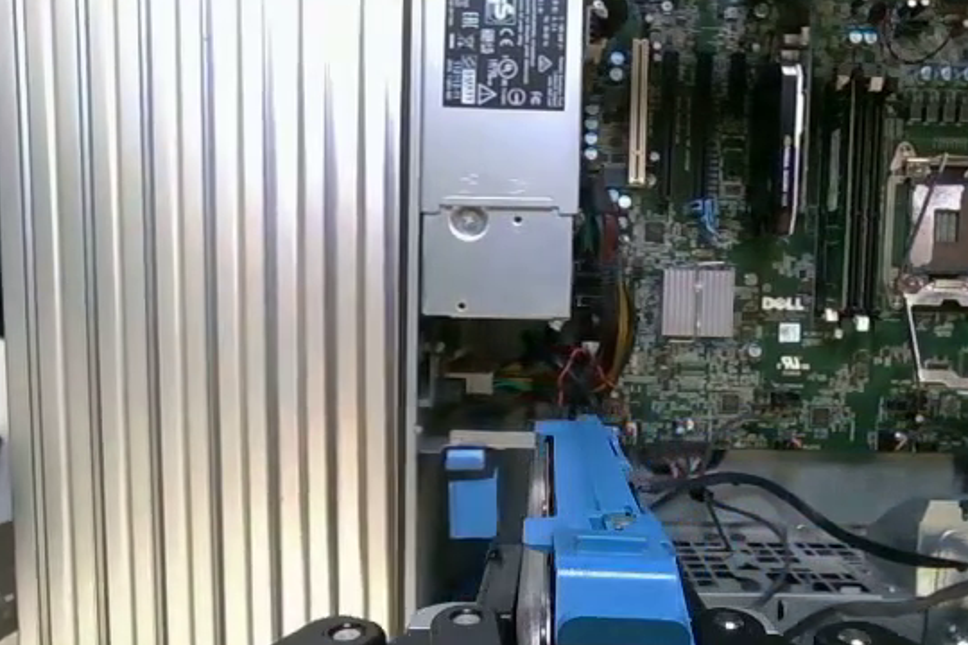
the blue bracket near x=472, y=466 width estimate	0.02 metres.
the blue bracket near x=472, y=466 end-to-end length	0.04 metres.
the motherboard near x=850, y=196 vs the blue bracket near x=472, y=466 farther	The motherboard.
